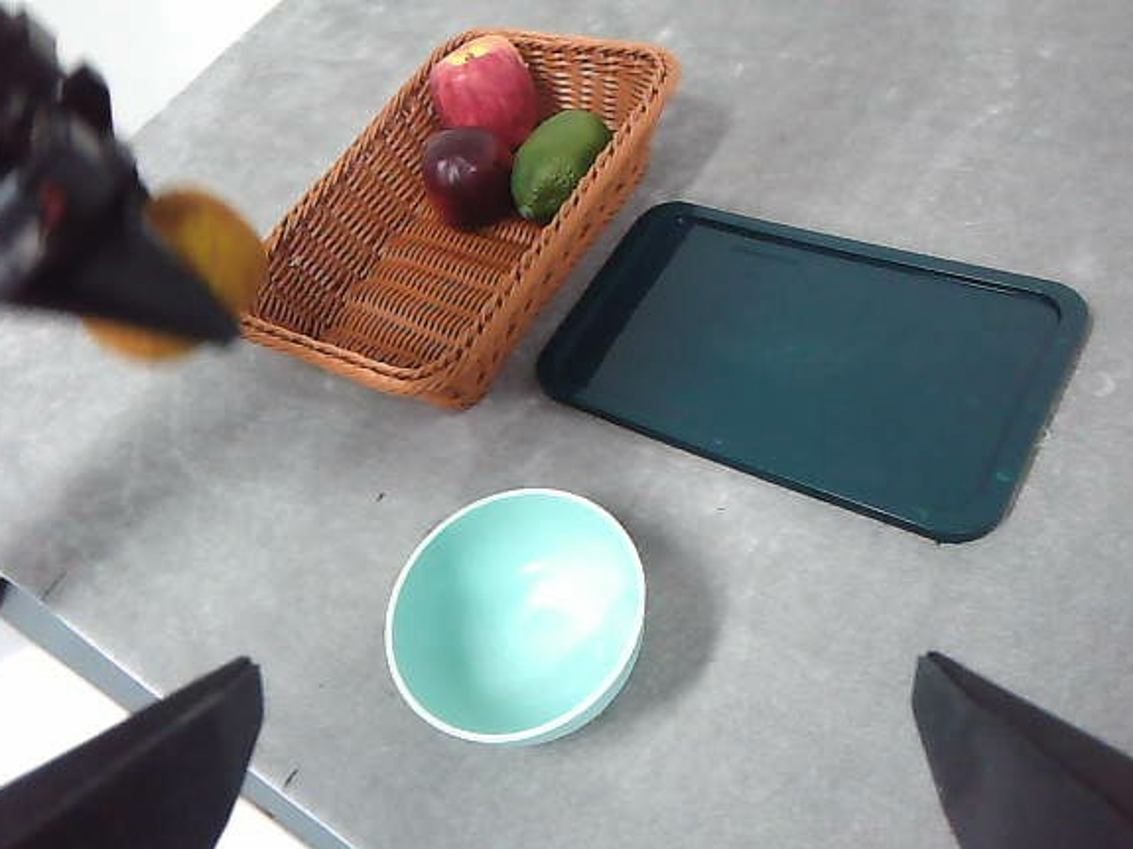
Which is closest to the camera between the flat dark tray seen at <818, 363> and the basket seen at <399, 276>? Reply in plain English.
Weighing the flat dark tray seen at <818, 363> against the basket seen at <399, 276> for camera distance, the nearer is the flat dark tray.
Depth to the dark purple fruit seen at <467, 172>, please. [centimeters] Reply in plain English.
From the lens, the dark purple fruit seen at <467, 172> is about 55.5 cm away.
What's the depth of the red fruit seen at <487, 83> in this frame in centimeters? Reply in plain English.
The distance between the lens and the red fruit seen at <487, 83> is 58.1 cm.
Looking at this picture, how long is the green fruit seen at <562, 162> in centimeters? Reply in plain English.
The true length of the green fruit seen at <562, 162>, not its pixel size, is 7.7 cm.
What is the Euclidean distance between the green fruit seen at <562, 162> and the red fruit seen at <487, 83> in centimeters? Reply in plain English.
The Euclidean distance from the green fruit seen at <562, 162> to the red fruit seen at <487, 83> measures 9.0 cm.
